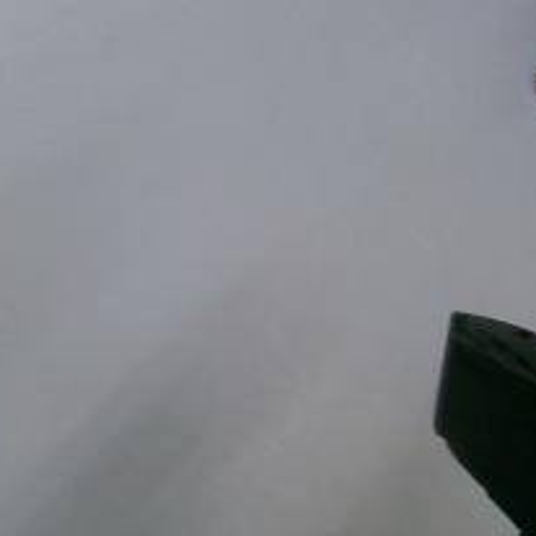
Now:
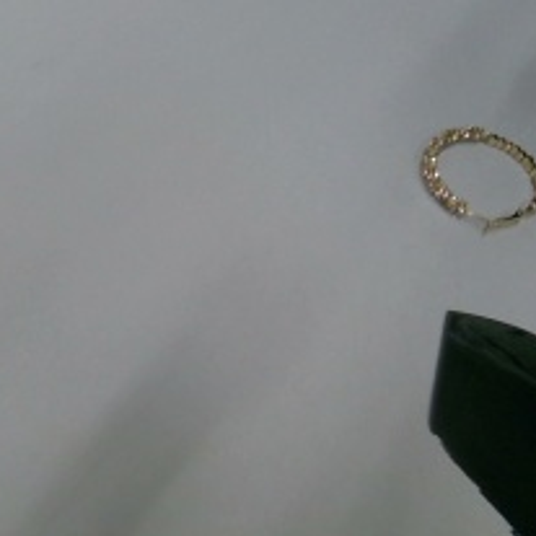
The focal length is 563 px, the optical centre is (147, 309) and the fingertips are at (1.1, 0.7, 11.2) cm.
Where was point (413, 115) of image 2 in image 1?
[527, 39]
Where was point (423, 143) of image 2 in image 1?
out of view
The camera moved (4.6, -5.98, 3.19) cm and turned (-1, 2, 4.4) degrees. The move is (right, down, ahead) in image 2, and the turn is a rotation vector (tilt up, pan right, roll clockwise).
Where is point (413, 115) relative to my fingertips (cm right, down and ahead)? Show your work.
Same point in image 1: (527, 39)
Lens distortion: small
Corrected for the turn = (527, 39) rotated by (1, -2, -4.4) degrees = (481, 6)
Shift in y = 6 - 115 = -109 px
Pixels from centre = 6 - 309 = -303 px
Depth = (focal length * move down - pixels from centre * move ahead) / shift = (563 * (-5.98) - (-303) * 3.19) / (-109) = (-3366.74 - (-966.57)) / (-109) = -2400.17 / (-109) = 22.0 cm
Right of the camera ~ 10.5 cm
Down from the camera ~ -7.7 cm
Offset = (right, down, depth) - fingertips = (10.5, -7.7, 22.0) - (1.1, 0.7, 11.2) = (9.4, -8.4, 10.8) cm
Would the fingertips close on that exact spot? no
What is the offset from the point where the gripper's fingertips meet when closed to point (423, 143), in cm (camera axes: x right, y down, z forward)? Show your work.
Same point in image 1: out of view, so can't triangulate
Estimated depth ~ 21.1 cm
Right of the camera ~ 10.5 cm
Down from the camera ~ -6.3 cm
Offset = (right, down, depth) - fingertips = (10.5, -6.3, 21.1) - (1.1, 0.7, 11.2) = (9.4, -7.0, 9.9) cm
Would the fingertips close on that exact spot? no
